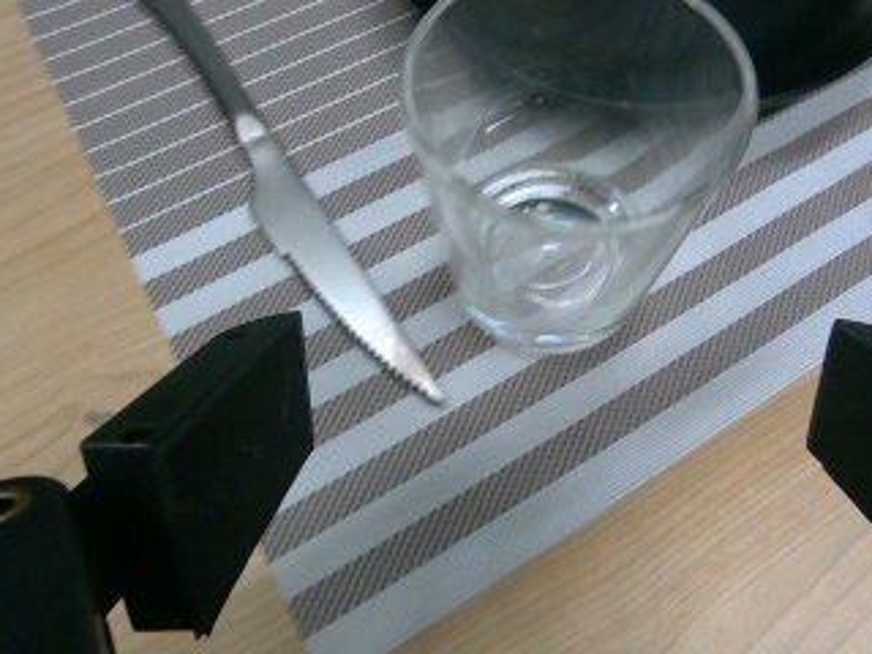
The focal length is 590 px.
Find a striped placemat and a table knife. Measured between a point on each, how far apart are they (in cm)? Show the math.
Striped placemat: pixel (693, 312), depth ~ 19.4 cm
Table knife: pixel (298, 230), depth ~ 20.1 cm
Gap in the image plane ~ 13.5 cm
Depth gap = 20.1 - 19.4 = 0.7 cm
Total distance = sqrt(gap in the image plane**2 + depth gap**2) = sqrt(13.5**2 + 0.7**2) = 13.5 cm
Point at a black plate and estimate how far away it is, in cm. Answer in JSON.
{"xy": [813, 36], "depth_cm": 21.6}
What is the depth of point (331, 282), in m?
0.195
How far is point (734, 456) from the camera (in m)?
0.178
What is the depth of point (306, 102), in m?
0.222
